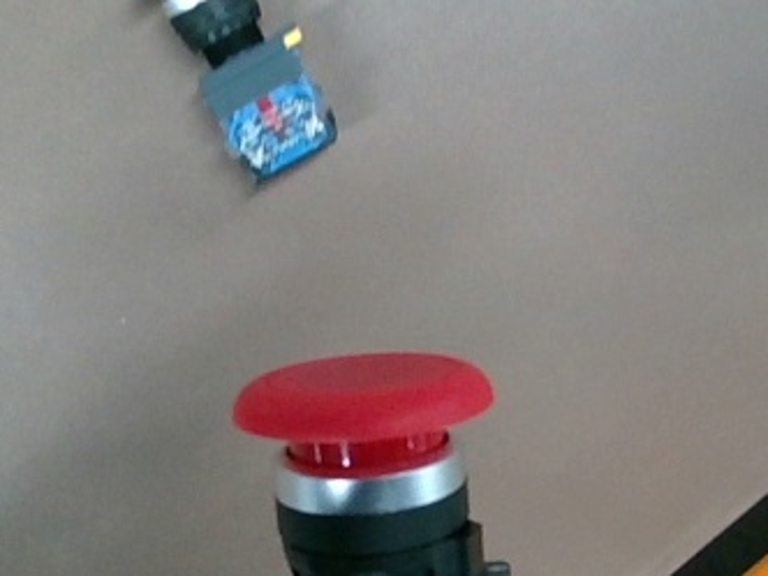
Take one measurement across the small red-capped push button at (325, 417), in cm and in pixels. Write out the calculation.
Real span ≈ 3.8 cm
Opposite edges: (237, 424), (486, 407)
Span in pixels = sqrt((486 - 237)^2 + (424 - 407)^2) = 250 px
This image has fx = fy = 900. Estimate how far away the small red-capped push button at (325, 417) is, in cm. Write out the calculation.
Distance = focal length * real span / span in pixels = 900 * 3.8 / 250 = 13.7 cm
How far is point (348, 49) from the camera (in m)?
0.321
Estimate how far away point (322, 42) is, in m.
0.319
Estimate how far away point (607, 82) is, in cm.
33.5
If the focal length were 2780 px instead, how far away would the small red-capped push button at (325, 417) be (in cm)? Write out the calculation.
Distance = focal length * real span / span in pixels = 2780 * 3.8 / 250 = 42.3 cm
